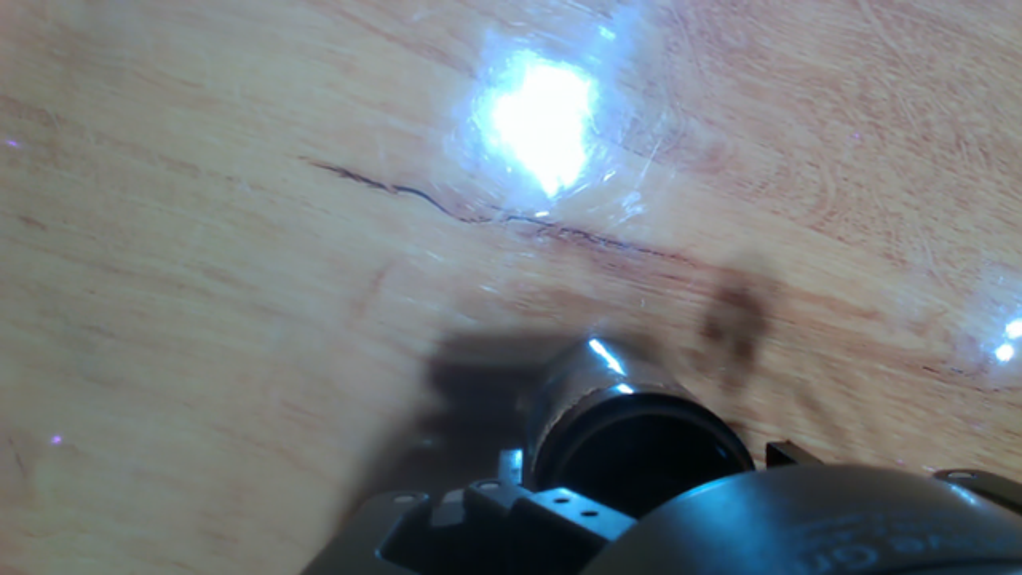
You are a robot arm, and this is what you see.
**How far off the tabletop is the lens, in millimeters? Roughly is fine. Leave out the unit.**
311

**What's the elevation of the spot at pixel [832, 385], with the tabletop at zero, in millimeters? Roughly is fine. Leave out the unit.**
0

